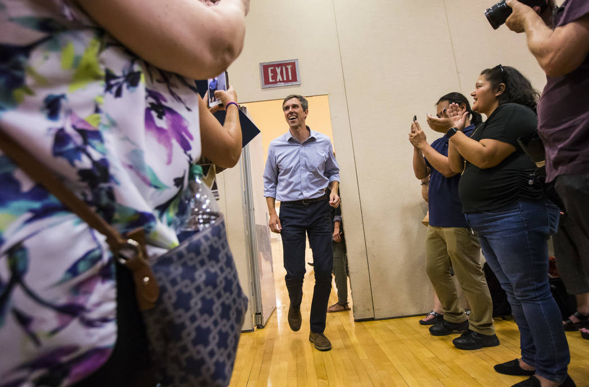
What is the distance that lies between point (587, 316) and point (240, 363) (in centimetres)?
216

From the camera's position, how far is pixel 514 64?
339 cm

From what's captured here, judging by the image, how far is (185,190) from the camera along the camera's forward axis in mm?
514

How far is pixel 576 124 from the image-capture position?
1043 mm

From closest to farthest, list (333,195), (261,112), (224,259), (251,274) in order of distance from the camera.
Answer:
(224,259)
(333,195)
(251,274)
(261,112)

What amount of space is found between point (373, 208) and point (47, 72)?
9.96 feet

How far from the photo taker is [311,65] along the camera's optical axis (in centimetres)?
343

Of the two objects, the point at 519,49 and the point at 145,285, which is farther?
the point at 519,49

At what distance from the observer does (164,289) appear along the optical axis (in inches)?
15.6

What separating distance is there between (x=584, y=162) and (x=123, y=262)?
118 cm

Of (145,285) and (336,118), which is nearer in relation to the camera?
(145,285)

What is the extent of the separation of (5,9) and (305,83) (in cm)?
319

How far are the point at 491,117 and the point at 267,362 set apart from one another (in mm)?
1837

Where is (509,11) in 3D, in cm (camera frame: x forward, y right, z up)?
(143, 84, 71)

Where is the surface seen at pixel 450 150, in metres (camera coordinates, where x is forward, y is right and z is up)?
(2.03, 0.86, 0.24)

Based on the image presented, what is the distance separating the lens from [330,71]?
11.2 ft

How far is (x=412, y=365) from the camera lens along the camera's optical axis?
193cm

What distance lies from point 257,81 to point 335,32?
88cm

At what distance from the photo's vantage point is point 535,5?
53.3 inches

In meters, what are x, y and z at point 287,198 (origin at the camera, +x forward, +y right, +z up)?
(2.76, -0.05, -0.04)

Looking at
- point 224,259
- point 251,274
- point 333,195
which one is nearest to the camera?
point 224,259

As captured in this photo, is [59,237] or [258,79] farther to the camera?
[258,79]

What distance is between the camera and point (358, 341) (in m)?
2.53
